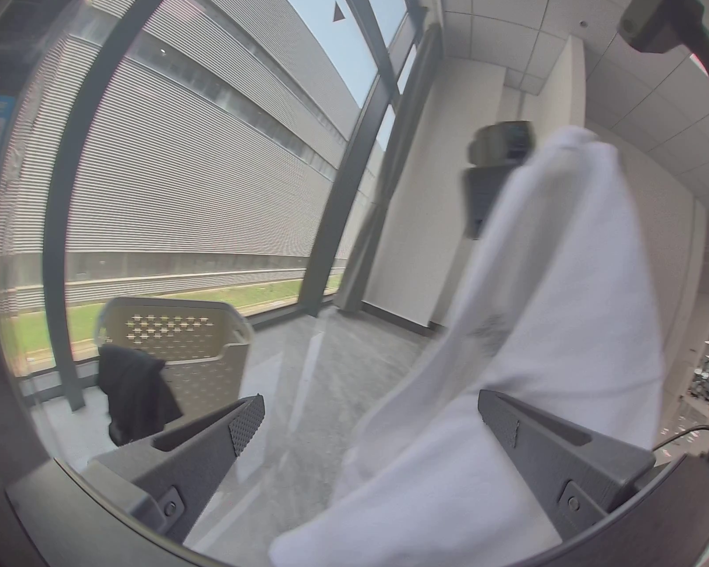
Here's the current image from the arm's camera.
please estimate depth for the point at (256, 220)
Use a full sentence.
Answer: The distance between the lens and the point at (256, 220) is 1030mm.
Tell me how far into the scene the point at (314, 306) sits, measured from the camera. Use a full sentence.
Answer: Looking through the camera, the point at (314, 306) is about 1703mm away.
Compared with the point at (354, 322), is the point at (221, 264) farther from the camera? Answer yes or no.
Answer: no
Estimate how far from the lens the point at (300, 278) is. Use a full sentence.
Answer: Measured from the camera, the point at (300, 278) is 1585mm away.
How far into the scene is the point at (314, 444), counting from the camera? Use a full sentence.
Answer: The distance from the camera to the point at (314, 444) is 611mm.
Say the depth of the point at (211, 297). Use a full sentence.
Answer: Measured from the camera, the point at (211, 297) is 903mm away.
